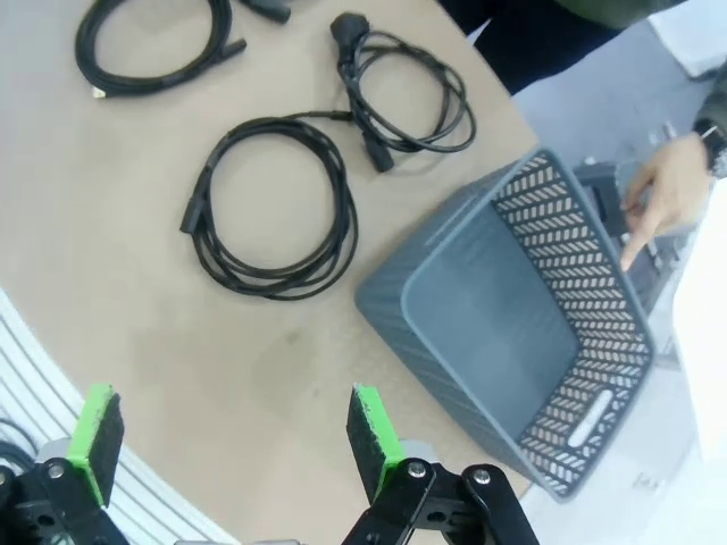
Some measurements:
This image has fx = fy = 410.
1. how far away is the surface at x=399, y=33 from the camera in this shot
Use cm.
39.9
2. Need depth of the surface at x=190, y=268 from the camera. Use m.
0.368
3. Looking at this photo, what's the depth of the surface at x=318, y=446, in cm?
37.9
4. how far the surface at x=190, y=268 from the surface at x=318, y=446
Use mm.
210
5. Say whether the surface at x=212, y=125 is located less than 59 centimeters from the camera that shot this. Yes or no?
yes
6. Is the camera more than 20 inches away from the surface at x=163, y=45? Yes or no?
no
